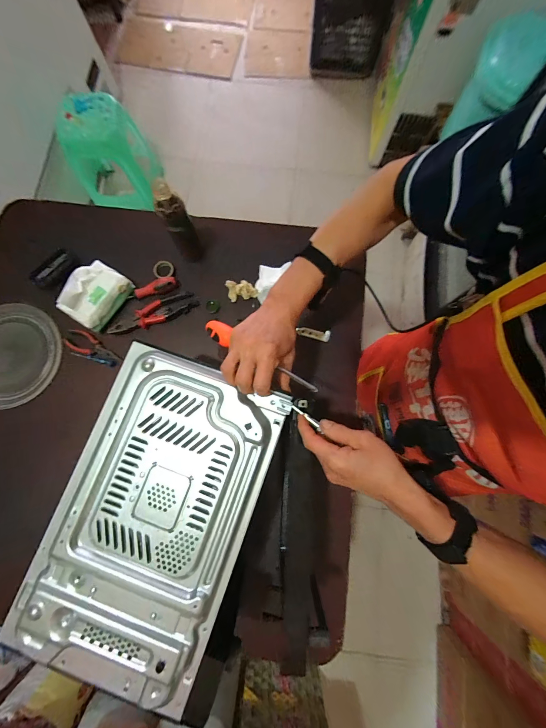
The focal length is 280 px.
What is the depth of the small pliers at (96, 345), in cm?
66.0
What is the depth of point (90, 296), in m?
0.600
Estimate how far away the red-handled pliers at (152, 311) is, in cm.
65.7
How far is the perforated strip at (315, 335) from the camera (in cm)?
66.5
